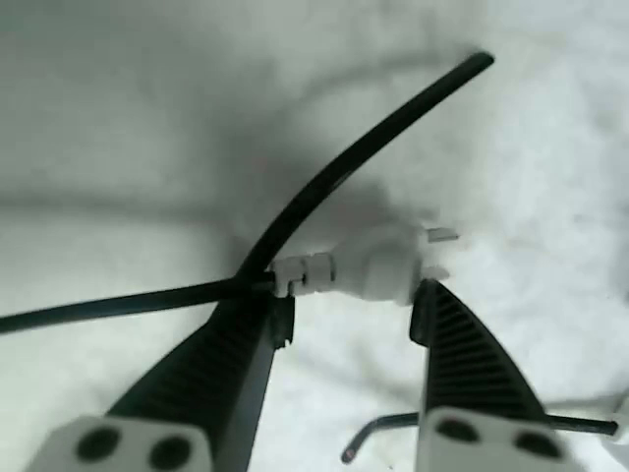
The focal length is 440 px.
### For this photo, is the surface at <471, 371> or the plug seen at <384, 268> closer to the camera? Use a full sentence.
Of the surface at <471, 371> and the plug seen at <384, 268>, the lower depth value goes to the surface at <471, 371>.

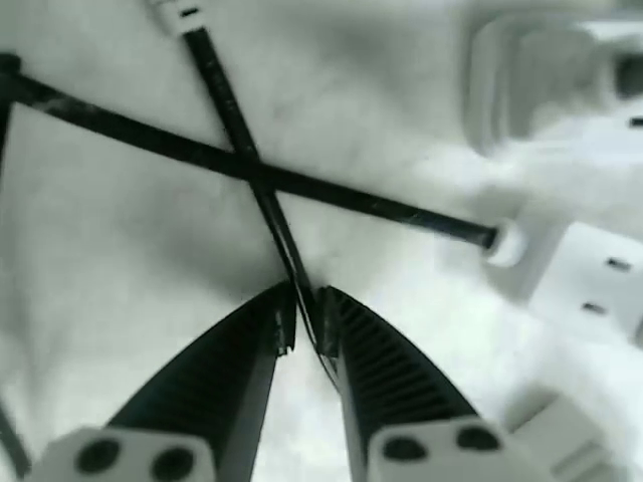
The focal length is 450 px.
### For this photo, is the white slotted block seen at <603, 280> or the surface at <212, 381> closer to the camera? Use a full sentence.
Of the white slotted block seen at <603, 280> and the surface at <212, 381>, the lower depth value goes to the surface at <212, 381>.

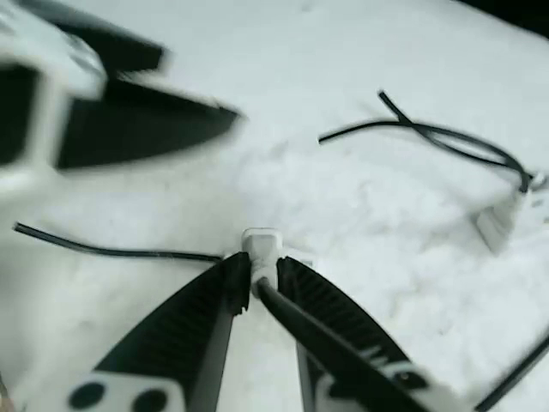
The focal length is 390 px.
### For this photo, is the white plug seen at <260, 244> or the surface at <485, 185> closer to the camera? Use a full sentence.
Of the white plug seen at <260, 244> and the surface at <485, 185>, the lower depth value goes to the white plug seen at <260, 244>.

